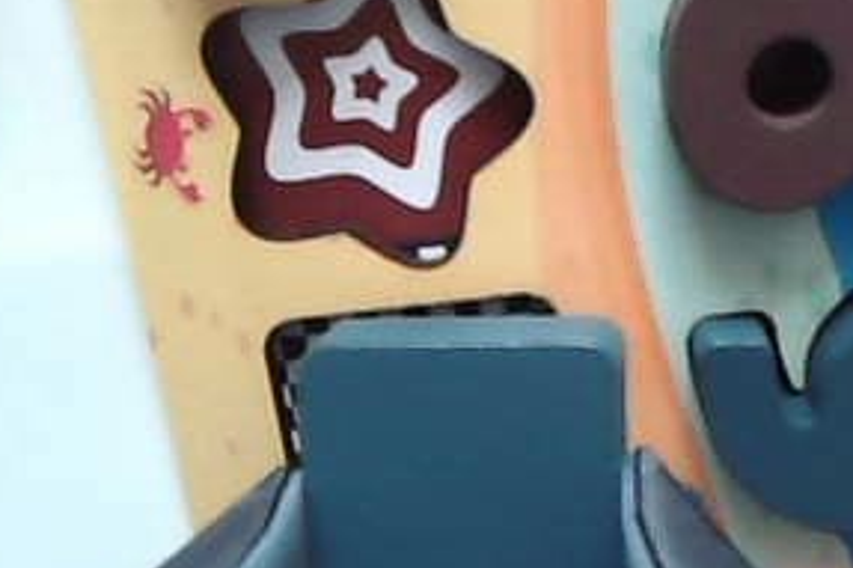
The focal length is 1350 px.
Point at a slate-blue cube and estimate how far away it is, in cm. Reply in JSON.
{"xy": [462, 441], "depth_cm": 11.7}
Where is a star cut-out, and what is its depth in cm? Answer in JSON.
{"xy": [378, 168], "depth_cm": 15.7}
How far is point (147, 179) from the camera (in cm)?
15.3
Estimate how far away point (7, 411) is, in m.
0.161
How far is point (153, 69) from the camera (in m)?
0.149
